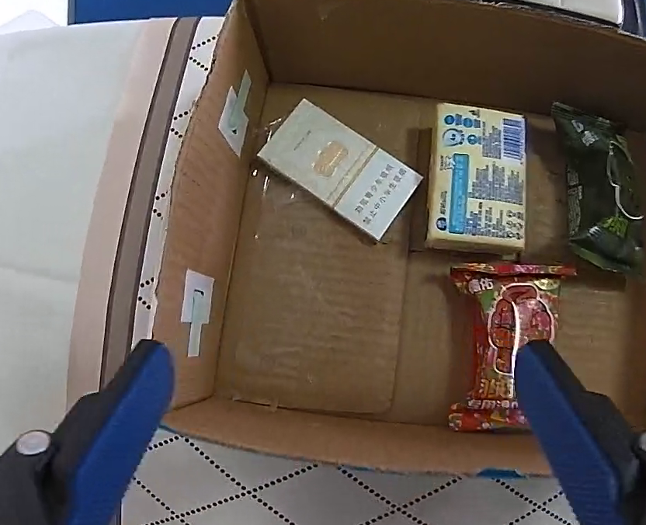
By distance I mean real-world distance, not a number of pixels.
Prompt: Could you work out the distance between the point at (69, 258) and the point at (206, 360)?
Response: 15.1 centimeters

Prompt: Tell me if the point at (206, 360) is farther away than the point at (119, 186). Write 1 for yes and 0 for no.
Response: 0

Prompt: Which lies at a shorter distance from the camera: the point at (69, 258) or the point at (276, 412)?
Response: the point at (276, 412)

